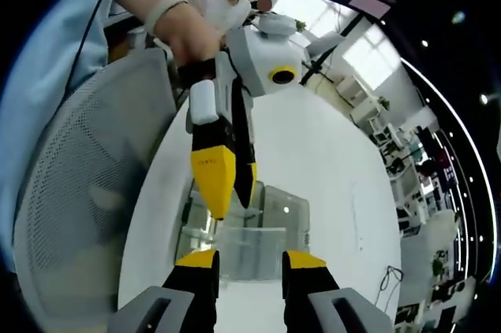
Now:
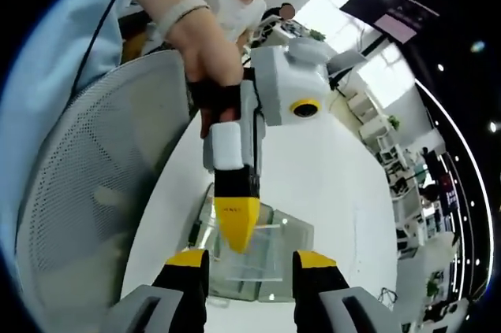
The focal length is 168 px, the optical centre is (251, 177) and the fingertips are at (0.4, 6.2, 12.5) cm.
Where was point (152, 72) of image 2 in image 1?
[138, 68]
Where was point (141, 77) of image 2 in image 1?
[128, 73]
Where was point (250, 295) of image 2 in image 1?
[249, 274]
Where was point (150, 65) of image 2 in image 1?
[135, 62]
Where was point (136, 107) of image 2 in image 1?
[125, 102]
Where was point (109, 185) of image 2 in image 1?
[103, 176]
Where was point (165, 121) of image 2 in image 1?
[153, 116]
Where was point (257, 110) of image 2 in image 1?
[238, 82]
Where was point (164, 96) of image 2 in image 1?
[150, 90]
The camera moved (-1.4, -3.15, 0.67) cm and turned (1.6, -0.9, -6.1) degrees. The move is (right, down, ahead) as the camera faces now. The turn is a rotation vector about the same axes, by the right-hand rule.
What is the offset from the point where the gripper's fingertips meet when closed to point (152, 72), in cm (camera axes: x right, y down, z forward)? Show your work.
Match in image 1: (138, 68)
Lens distortion: too large to triangulate
Depth: about 17.5 cm
Right of the camera: about -14.3 cm
Down from the camera: about -15.4 cm
From the fingertips = (right, down, depth) - fingertips = (-14.3, -15.4, 17.5) - (0.4, 6.2, 12.5) = (-14.7, -21.6, 5.0) cm
If I closed now, would that point be between the fingertips? no
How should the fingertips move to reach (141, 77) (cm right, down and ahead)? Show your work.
Match in image 1: (128, 73)
Lens distortion: too large to triangulate
Depth: about 16.4 cm
Right of the camera: about -15.2 cm
Down from the camera: about -14.0 cm
From the fingertips = (right, down, depth) - fingertips = (-15.2, -14.0, 16.4) - (0.4, 6.2, 12.5) = (-15.6, -20.2, 3.9) cm
If I closed now, would that point be between the fingertips? no
